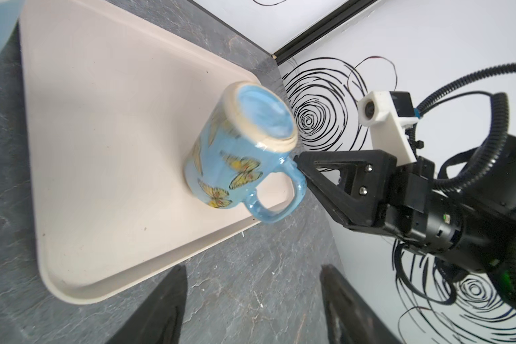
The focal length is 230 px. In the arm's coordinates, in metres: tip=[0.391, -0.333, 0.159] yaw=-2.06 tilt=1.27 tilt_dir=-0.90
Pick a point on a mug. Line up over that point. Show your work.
Mug: at (246, 141)
Where the gripper would land: (102, 294)
Gap right in the image: about 0.032 m
Gap up in the image: about 0.097 m
Image right, in the arm's axes = (cos(yaw), sin(yaw)) = (cos(-2.06), sin(-2.06)) = (-0.470, -0.883)
Image up, in the arm's axes = (-sin(yaw), cos(yaw)) = (0.883, -0.470)
Move = gap right * image right + gap up * image up = 0.032 * (-0.470, -0.883) + 0.097 * (0.883, -0.470) = (0.071, -0.074) m
Target = tip + move = (0.391, -0.333) + (0.071, -0.074) = (0.462, -0.407) m
Length of the move = sqrt(0.071^2 + (-0.074)^2) = 0.103 m
Already lined up (within 0.02 m)? 0.103 >= 0.02, so no
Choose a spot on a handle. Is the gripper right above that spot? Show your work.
Handle: at (298, 181)
Where the gripper would land: (102, 294)
Gap right in the image: about 0.098 m
Gap up in the image: about 0.085 m
Image right, in the arm's axes = (cos(yaw), sin(yaw)) = (cos(-2.06), sin(-2.06)) = (-0.470, -0.883)
Image up, in the arm's axes = (-sin(yaw), cos(yaw)) = (0.883, -0.470)
Move = gap right * image right + gap up * image up = 0.098 * (-0.470, -0.883) + 0.085 * (0.883, -0.470) = (0.029, -0.126) m
Target = tip + move = (0.391, -0.333) + (0.029, -0.126) = (0.420, -0.459) m
Length of the move = sqrt(0.029^2 + (-0.126)^2) = 0.129 m
Lined up (within 0.02 m)? 0.129 >= 0.02, so no
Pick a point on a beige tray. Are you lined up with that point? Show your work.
Beige tray: at (123, 88)
Where the gripper would land: (102, 294)
Gap right in the image: about -0.037 m, after correcting for the viewing angle (in raw pixels, the point is right of the landing spot)
Gap up in the image: about 0.175 m
Image right, in the arm's axes = (cos(yaw), sin(yaw)) = (cos(-2.06), sin(-2.06)) = (-0.470, -0.883)
Image up, in the arm's axes = (-sin(yaw), cos(yaw)) = (0.883, -0.470)
Move = gap right * image right + gap up * image up = -0.037 * (-0.470, -0.883) + 0.175 * (0.883, -0.470) = (0.172, -0.050) m
Target = tip + move = (0.391, -0.333) + (0.172, -0.050) = (0.563, -0.383) m
Length of the move = sqrt(0.172^2 + (-0.050)^2) = 0.179 m
Lined up (within 0.02 m)? 0.179 >= 0.02, so no
